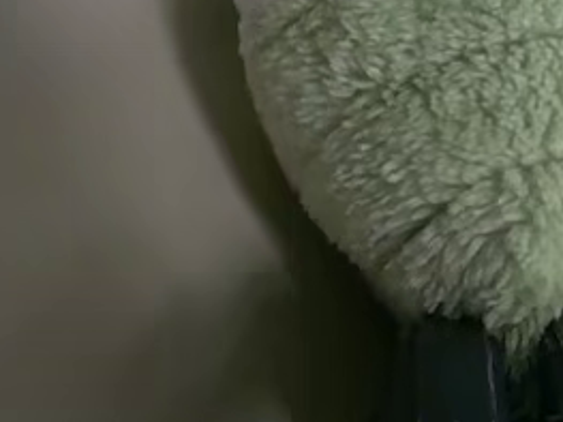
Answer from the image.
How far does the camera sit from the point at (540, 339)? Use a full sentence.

The photo places the point at (540, 339) at a depth of 0.08 m.

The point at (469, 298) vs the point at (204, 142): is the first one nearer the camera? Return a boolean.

true

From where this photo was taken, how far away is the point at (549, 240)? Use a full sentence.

The point at (549, 240) appears at a camera distance of 0.08 m.

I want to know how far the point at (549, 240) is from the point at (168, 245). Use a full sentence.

As the crow flies, the point at (549, 240) to the point at (168, 245) is 0.04 m.

